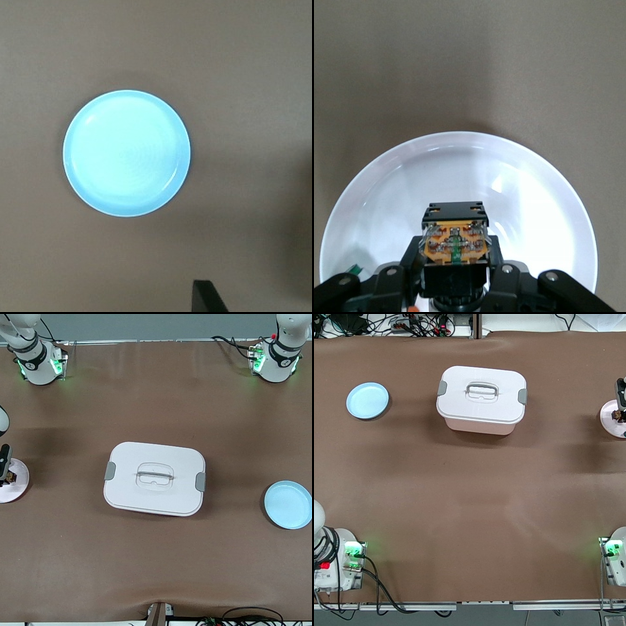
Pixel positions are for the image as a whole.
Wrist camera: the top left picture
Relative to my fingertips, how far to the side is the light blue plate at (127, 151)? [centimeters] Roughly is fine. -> 4 cm right or so.
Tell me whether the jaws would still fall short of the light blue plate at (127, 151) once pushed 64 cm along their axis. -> no
